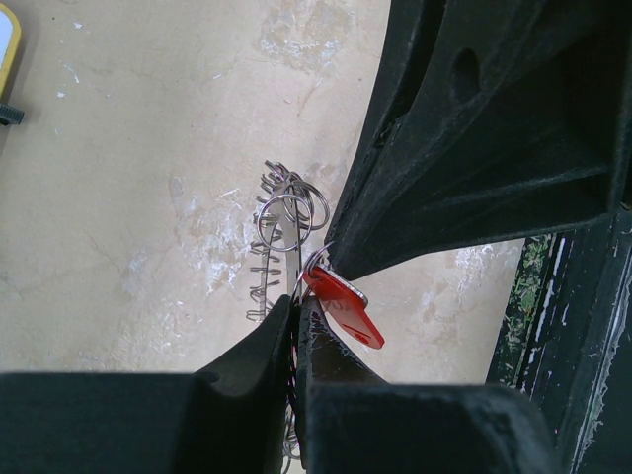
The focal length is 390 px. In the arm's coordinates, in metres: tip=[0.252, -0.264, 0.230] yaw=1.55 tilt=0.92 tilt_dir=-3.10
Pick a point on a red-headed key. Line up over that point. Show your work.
Red-headed key: at (343, 301)
Where the gripper would land: (325, 287)
Offset right in the image ≈ 0.017 m
Offset up in the image ≈ 0.002 m
Image right, in the arm's axes = (cos(yaw), sin(yaw)) = (cos(1.55), sin(1.55)) = (0.021, 1.000)
Image up, in the arm's axes = (-sin(yaw), cos(yaw)) = (-1.000, 0.021)
Move = offset right · image right + offset up · image up = 0.017 · (0.021, 1.000) + 0.002 · (-1.000, 0.021) = (-0.002, 0.017) m
New position = tip + move = (0.252, -0.264) + (-0.002, 0.017) = (0.250, -0.247) m
Length of the move = √((-0.002)² + 0.017²) = 0.017 m
Already lined up (within 0.02 m)? 0.017 < 0.02, so yes
